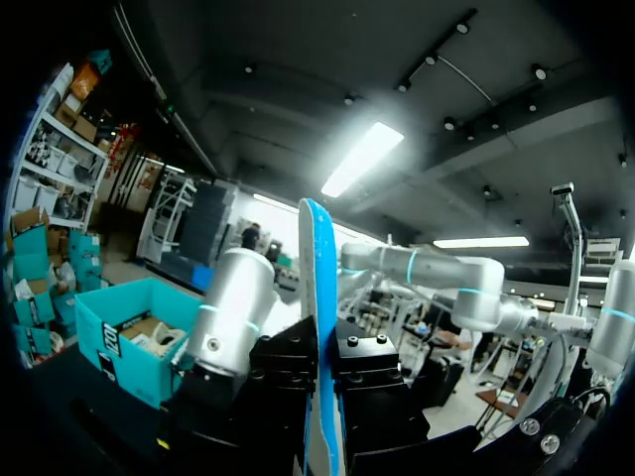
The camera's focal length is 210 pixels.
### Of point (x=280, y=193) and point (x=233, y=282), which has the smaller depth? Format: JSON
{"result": "point (x=233, y=282)"}

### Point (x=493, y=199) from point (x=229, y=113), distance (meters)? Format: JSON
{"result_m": 4.45}

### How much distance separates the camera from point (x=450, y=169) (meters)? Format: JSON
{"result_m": 2.08}

